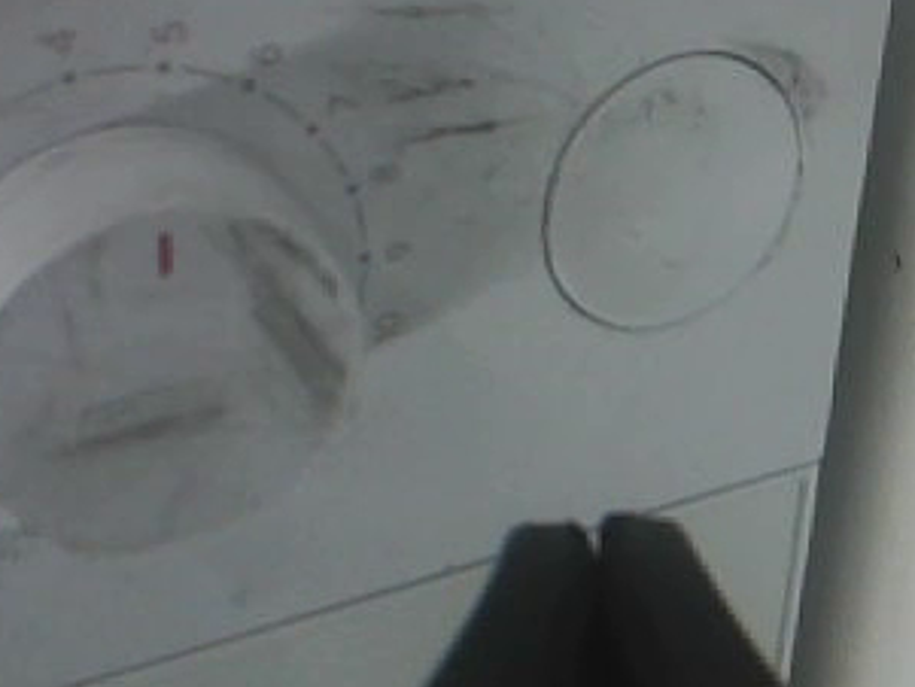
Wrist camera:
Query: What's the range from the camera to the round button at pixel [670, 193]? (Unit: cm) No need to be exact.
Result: Approx. 18 centimetres
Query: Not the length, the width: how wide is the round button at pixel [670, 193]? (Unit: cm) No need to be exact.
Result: Approx. 4 centimetres
